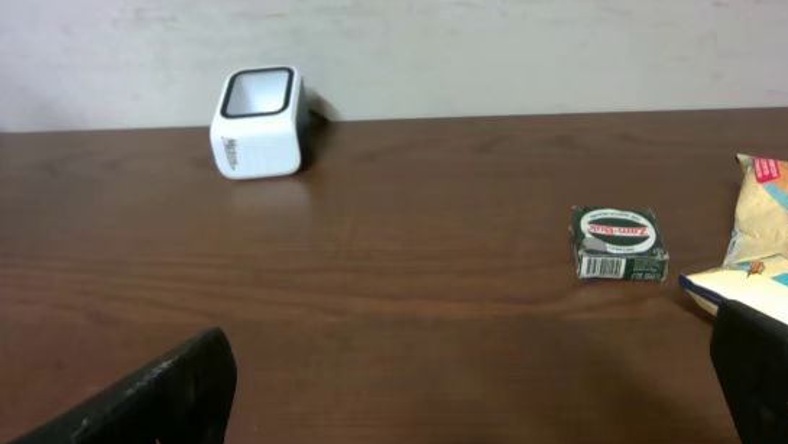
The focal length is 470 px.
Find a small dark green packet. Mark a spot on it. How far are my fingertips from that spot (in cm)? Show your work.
Where the fingertips would meet: at (457, 358), depth ≈ 9.5 cm
Small dark green packet: at (618, 246), depth ≈ 34.2 cm
Ahead = object depth − fingertip depth = 34.2 − 9.5 = 24.7 cm
Right of the fingertips ≈ 11.7 cm
Down from the fingertips ≈ 0.9 cm
Straight-line distance = √(ahead² + right² + down²) = √(24.7² + 11.7² + 0.9²) = 27.3 cm
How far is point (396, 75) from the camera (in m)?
0.577
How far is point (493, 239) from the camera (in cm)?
39.6
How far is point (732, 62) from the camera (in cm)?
55.6
